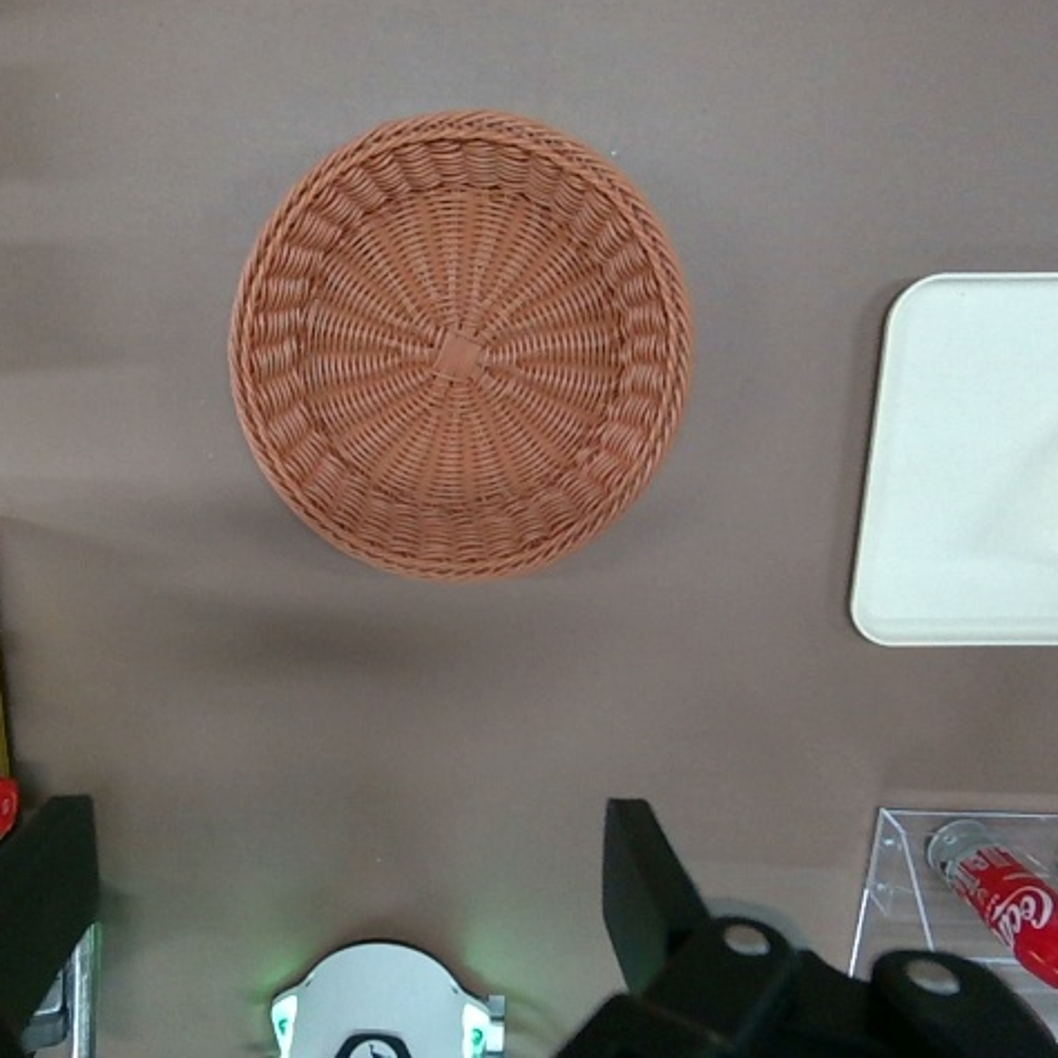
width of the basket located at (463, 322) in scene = 29.0cm
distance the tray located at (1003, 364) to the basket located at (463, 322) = 37.3cm
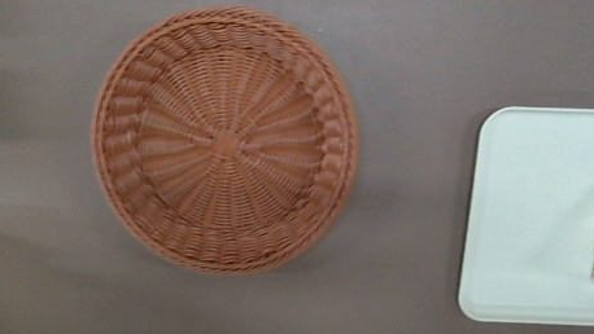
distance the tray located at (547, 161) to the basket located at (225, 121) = 37.9cm
